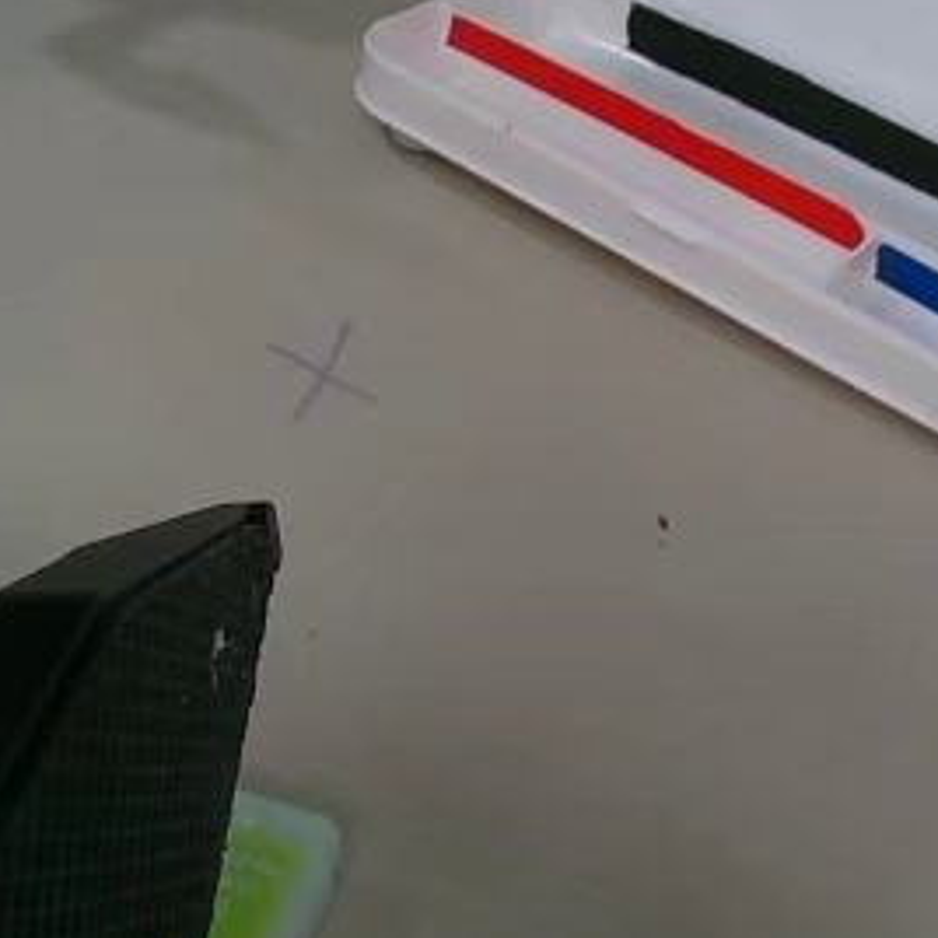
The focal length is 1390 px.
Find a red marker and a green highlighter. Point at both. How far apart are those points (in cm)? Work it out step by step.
Red marker: pixel (523, 61), depth ≈ 35.6 cm
Green highlighter: pixel (281, 862), depth ≈ 20.5 cm
Difference across the image ≈ 16.1 cm
Depth difference = 35.6 − 20.5 = 15.1 cm
Distance = √(difference across the image² + depth difference²) = √(16.1² + 15.1²) = 22.1 cm
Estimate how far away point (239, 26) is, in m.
0.374
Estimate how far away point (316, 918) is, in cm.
19.9
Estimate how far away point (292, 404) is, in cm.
27.6
